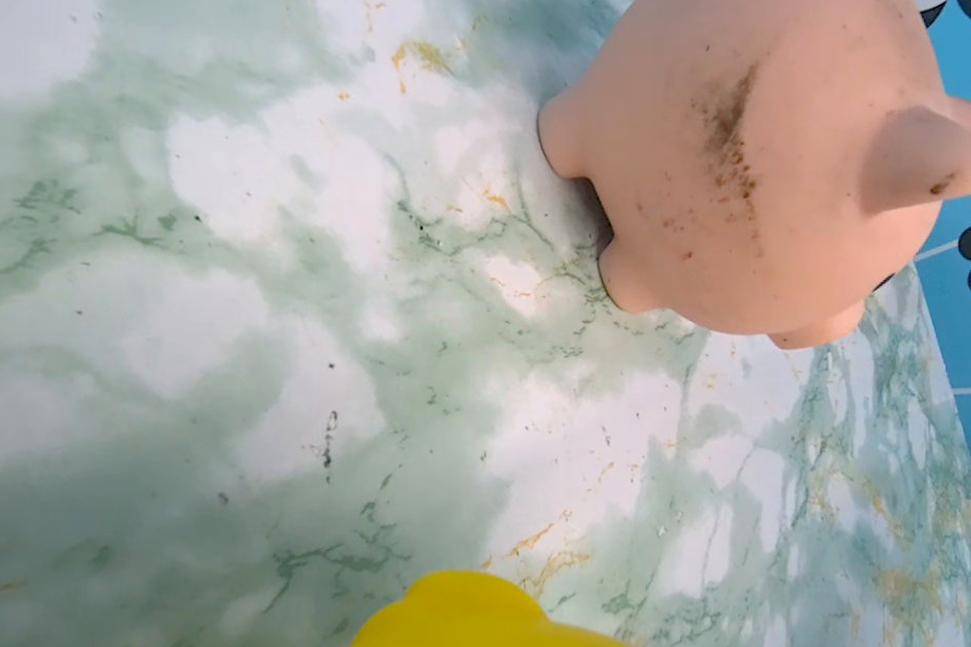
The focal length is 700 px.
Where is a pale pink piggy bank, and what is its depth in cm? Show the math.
Location: (771, 144)
Edges: (628, 9), (893, 273)
Apparent span = √((893 − 628)² + (273 − 9)²) = 374 px
Actual span ≈ 10.0 cm
Depth = focal length × actual span ÷ apparent span = 700 × 10.0 ÷ 374 = 18.7 cm
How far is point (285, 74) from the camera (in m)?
0.153
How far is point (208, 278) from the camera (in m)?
0.133
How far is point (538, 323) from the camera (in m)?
0.198
